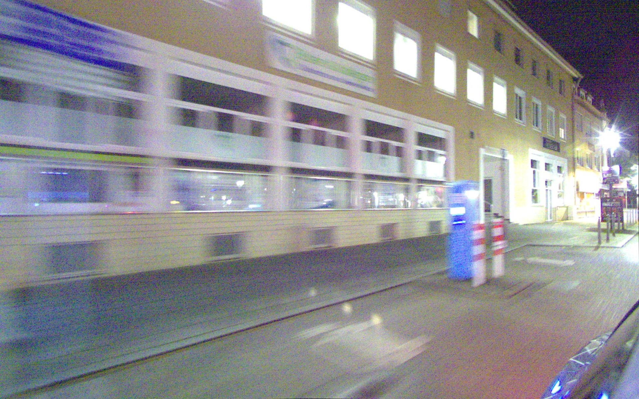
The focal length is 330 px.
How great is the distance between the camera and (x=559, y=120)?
2316cm

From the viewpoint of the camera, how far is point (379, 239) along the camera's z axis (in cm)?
1108

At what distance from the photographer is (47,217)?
5741 mm

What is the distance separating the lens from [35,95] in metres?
8.85

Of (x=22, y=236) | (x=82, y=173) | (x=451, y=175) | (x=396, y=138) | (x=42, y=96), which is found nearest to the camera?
(x=22, y=236)

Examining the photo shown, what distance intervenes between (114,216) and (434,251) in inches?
302

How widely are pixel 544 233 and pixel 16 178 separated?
16.3 m

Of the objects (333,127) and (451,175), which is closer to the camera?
(333,127)

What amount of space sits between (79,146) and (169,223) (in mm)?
2130

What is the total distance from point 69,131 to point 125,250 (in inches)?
92.4

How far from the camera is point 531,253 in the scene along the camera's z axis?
29.3 ft

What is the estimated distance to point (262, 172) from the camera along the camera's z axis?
27.3 ft

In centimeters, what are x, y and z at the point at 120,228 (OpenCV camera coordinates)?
(-379, 62, 642)

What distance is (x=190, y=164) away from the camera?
719cm

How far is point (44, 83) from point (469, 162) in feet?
50.3

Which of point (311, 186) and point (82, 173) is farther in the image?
point (311, 186)

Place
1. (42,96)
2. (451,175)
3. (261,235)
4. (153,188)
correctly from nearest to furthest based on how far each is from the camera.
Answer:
(153,188) → (261,235) → (42,96) → (451,175)

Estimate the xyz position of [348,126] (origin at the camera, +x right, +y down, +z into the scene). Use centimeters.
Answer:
(109, -216, 1070)

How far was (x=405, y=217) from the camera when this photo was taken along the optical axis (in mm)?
12022

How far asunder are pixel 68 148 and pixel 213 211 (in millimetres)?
2896

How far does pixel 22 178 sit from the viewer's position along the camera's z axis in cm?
556

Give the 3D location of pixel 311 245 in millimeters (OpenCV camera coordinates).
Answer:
(-98, 1348, 9320)

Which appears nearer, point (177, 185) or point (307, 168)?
point (177, 185)
